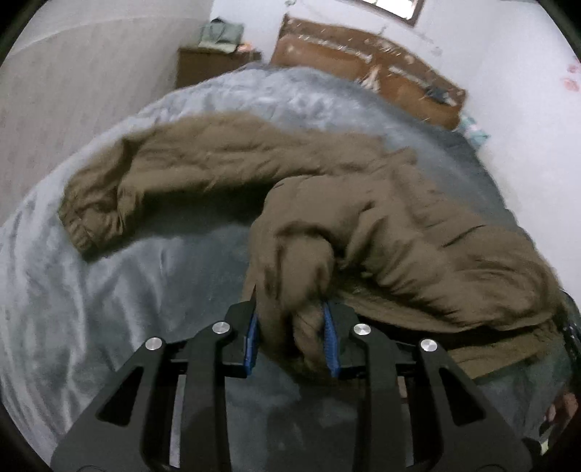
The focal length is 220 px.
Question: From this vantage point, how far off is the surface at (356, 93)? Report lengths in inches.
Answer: 49.6 inches

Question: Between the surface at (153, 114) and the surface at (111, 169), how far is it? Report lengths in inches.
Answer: 15.0 inches

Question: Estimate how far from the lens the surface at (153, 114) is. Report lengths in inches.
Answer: 18.5 inches

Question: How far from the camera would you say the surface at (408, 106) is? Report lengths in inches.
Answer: 60.0 inches

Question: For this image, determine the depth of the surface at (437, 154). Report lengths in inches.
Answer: 38.8 inches

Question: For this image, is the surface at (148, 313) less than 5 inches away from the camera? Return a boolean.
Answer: false

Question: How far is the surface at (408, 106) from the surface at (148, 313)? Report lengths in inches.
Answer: 84.0 inches

